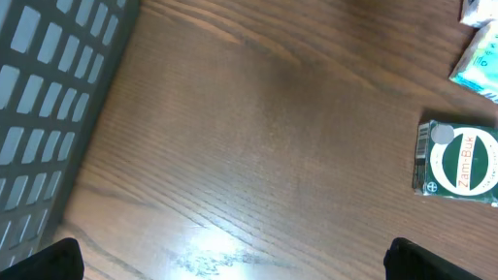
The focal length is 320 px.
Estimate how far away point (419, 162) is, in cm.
27.3
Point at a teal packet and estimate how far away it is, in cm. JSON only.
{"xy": [496, 69], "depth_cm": 25.3}
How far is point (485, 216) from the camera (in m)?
0.274
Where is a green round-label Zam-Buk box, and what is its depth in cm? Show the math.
Pixel: (462, 150)
Edges: (457, 199), (466, 125)
Span in the image = √((466 - 457)² + (199 - 125)²) = 75 px
Physical span ≈ 6.1 cm
Distance from the camera = focal length × physical span / span in the image = 320 × 6.1 / 75 = 26.0 cm
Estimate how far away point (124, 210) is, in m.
0.316
